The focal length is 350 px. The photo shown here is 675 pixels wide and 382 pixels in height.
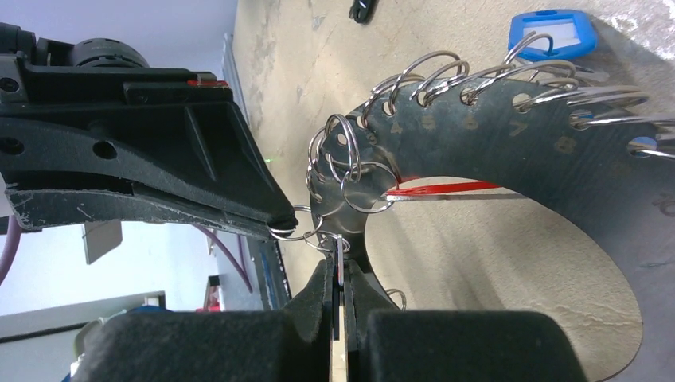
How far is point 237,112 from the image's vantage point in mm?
180

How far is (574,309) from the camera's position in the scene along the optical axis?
124 mm

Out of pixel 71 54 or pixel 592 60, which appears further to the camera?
pixel 71 54

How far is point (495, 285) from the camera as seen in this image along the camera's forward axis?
154 millimetres

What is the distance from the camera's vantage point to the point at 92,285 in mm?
2470

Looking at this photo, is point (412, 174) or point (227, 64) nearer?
point (412, 174)

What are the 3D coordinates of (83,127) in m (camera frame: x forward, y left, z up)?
(0.149, 0.114, 0.029)

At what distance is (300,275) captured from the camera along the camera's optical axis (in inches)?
15.06

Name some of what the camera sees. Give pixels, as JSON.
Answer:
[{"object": "keyring", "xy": [550, 97]}]

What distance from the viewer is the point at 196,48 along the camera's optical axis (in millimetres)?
670

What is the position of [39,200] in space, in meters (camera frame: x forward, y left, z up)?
(0.150, 0.133, -0.002)

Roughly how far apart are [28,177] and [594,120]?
0.210m

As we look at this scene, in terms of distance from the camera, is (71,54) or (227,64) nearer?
(71,54)

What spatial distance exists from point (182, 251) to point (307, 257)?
2766 mm

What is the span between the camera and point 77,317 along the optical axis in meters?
2.375

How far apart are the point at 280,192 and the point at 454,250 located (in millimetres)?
92

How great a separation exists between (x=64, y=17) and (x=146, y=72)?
58.1 cm

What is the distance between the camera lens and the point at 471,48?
15.8 cm
